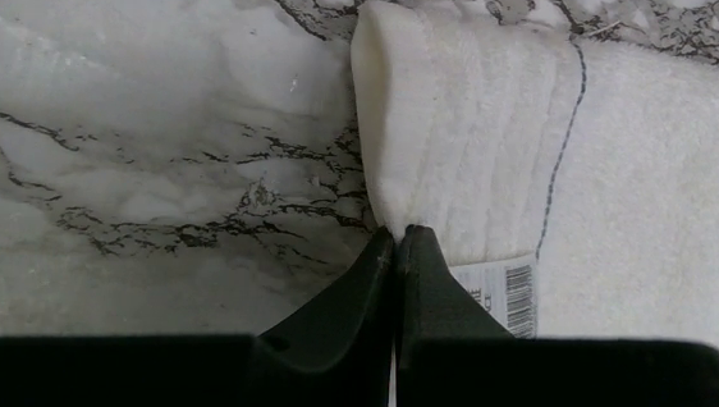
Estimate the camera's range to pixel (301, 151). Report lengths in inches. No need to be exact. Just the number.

6

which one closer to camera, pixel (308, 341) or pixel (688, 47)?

pixel (308, 341)

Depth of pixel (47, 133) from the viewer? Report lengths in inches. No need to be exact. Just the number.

5

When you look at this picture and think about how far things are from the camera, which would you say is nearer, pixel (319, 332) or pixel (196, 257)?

pixel (319, 332)

